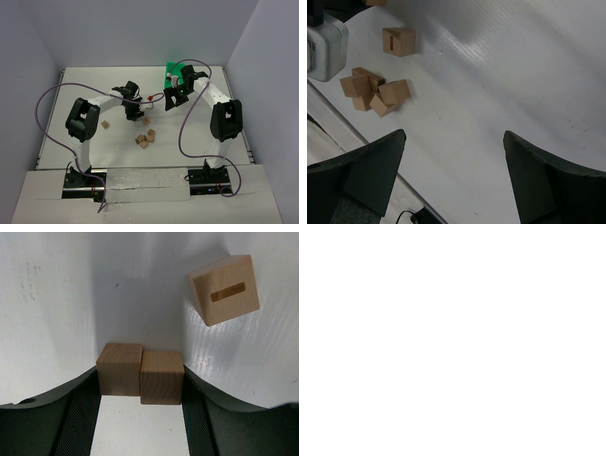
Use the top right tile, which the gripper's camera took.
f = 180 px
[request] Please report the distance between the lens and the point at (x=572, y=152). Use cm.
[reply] I'd say 21.6 cm.
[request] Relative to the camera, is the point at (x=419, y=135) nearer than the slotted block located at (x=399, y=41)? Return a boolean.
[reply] False
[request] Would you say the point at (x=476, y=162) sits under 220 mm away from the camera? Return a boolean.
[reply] False
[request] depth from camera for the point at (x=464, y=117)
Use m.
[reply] It's about 0.265 m away.
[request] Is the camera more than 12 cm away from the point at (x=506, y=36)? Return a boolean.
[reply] True
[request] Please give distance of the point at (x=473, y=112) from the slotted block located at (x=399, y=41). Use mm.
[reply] About 132 mm apart.
